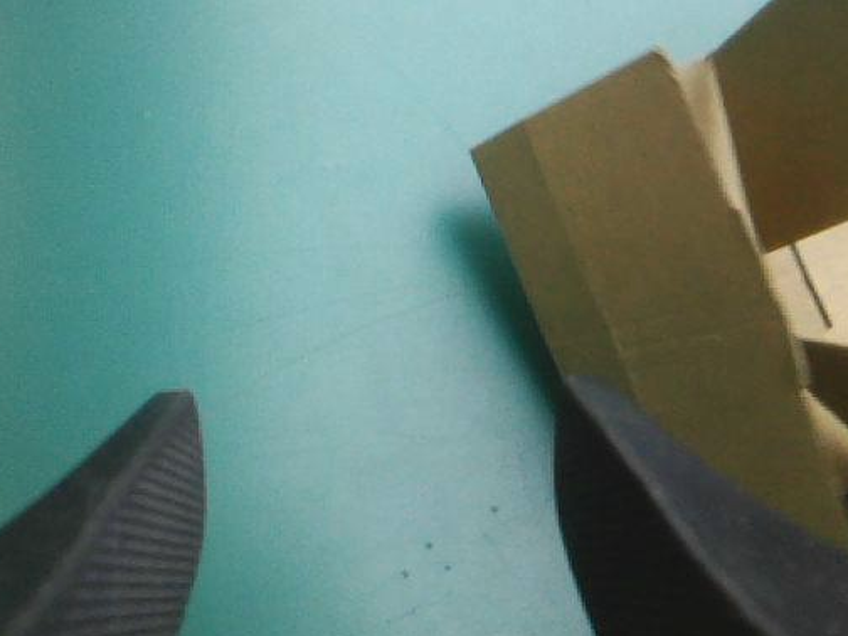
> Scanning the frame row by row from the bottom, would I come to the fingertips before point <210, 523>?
no
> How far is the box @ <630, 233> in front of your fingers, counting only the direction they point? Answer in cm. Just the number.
16.4
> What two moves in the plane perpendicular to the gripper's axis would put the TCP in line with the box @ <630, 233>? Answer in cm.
8.8 to the right, 3.1 down
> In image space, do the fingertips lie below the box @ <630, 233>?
yes
